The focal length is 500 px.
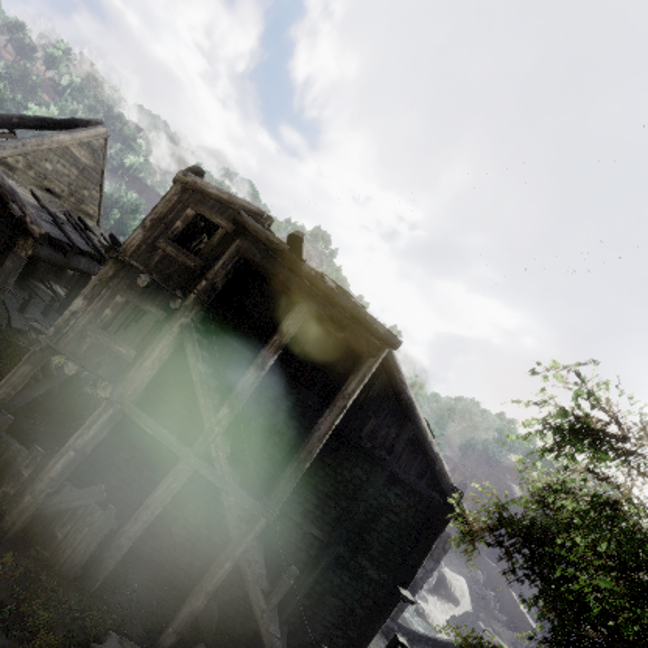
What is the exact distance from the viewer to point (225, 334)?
14.5 metres

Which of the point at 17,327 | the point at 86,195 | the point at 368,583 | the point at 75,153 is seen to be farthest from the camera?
the point at 86,195

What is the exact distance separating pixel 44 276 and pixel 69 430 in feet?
23.2

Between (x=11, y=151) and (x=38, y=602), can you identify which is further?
(x=11, y=151)

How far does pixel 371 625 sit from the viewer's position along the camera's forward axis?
14.6 m

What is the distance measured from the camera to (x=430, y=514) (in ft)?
50.0

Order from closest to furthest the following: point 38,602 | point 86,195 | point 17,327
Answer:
1. point 38,602
2. point 17,327
3. point 86,195

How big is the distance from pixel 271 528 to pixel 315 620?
10.0 feet

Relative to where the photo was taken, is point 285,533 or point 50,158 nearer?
point 285,533

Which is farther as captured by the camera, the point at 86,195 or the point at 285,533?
the point at 86,195

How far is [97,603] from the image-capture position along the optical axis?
37.5ft

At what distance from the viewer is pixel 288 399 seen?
14.7 m

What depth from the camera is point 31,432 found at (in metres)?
14.8

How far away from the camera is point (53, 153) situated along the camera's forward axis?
1553 cm

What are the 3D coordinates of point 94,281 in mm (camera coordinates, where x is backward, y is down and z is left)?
(-12053, -1048, 5766)

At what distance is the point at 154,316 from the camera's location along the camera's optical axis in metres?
12.3

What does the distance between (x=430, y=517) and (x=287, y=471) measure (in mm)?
5460

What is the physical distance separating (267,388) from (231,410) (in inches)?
98.9

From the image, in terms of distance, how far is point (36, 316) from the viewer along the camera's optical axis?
15.3m

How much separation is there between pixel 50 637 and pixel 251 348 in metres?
8.48

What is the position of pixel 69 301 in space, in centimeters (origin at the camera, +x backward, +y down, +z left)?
(-1723, -78, 919)

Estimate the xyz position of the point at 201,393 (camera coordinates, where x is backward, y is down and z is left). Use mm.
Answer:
(-12225, 1766, 3111)

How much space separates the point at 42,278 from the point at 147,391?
9.31 metres
